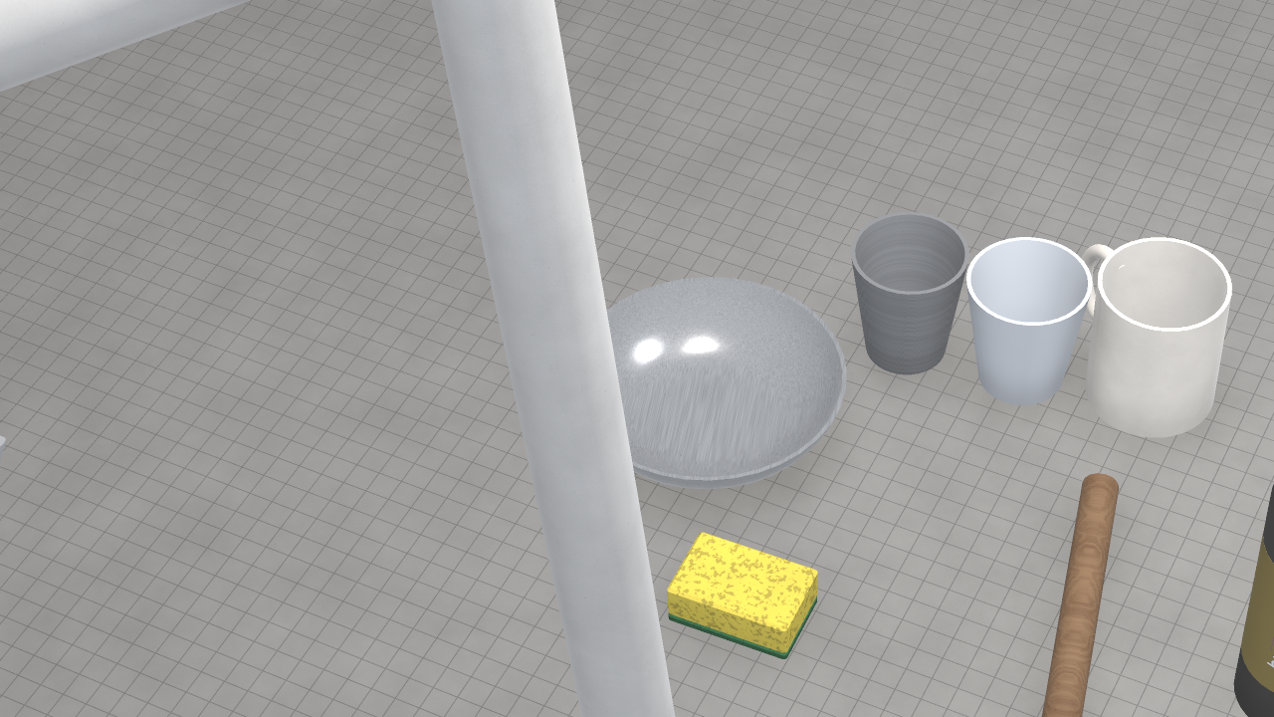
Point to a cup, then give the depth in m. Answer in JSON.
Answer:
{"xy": [1027, 296], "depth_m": 1.963}

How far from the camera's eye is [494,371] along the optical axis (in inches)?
78.57

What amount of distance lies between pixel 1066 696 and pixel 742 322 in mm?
393

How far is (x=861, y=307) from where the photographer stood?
6.404 ft

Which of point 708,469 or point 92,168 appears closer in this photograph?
point 708,469

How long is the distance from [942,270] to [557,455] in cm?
74.5

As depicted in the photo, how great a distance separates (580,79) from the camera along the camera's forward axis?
2214 millimetres

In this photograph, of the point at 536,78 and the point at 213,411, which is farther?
the point at 213,411

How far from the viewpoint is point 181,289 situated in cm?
206.7

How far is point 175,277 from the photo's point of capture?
2.076 metres

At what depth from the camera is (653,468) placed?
1.910 m

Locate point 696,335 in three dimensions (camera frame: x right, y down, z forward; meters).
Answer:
(0.043, -0.017, 1.991)

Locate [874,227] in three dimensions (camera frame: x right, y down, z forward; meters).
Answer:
(0.168, -0.093, 1.953)

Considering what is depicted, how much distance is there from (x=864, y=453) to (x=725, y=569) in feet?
0.542

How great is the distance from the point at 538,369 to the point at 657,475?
0.630 meters

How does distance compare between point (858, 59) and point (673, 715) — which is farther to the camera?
point (858, 59)

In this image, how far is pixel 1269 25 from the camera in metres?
2.226

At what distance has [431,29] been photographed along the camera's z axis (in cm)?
226.4
